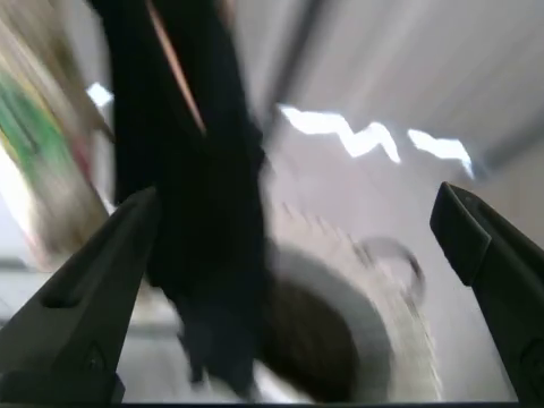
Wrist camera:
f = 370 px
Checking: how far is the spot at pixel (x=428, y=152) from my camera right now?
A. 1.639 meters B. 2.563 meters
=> A
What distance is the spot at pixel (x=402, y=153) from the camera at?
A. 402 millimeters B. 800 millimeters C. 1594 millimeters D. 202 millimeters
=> C
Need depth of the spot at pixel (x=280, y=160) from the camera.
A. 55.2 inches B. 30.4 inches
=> A
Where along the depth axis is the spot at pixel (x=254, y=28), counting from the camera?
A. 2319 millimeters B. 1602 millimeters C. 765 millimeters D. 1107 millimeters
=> D
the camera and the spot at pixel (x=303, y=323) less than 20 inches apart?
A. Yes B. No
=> B
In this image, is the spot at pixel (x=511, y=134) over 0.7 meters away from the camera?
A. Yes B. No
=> A
